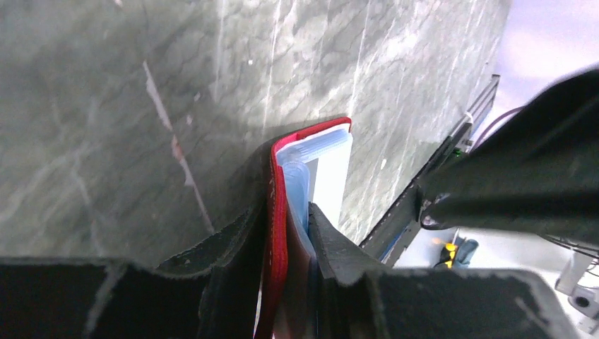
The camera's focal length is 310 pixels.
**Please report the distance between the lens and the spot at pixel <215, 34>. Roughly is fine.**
11 cm

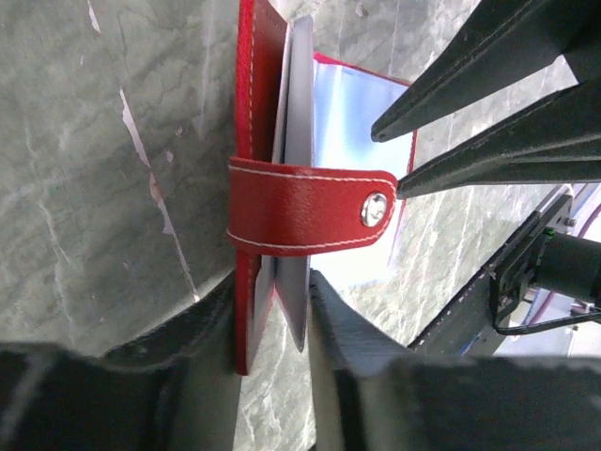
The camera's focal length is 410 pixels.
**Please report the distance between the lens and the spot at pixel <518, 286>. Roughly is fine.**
41 cm

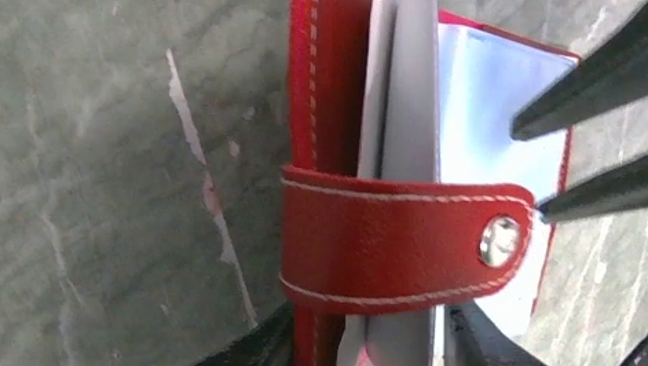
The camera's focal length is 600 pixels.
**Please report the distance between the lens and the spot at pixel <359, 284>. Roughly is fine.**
9 cm

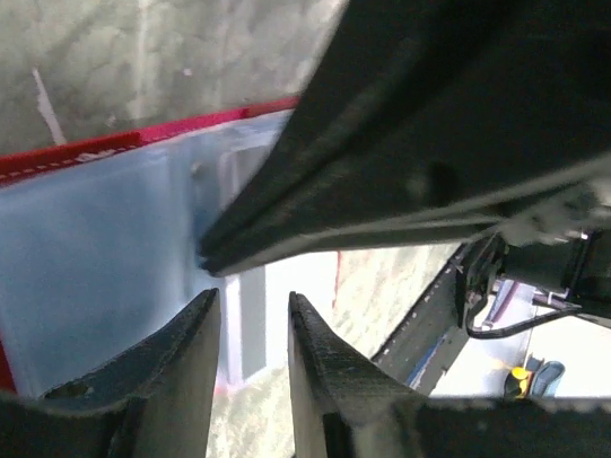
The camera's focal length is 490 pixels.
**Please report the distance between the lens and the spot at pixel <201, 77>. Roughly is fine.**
15 cm

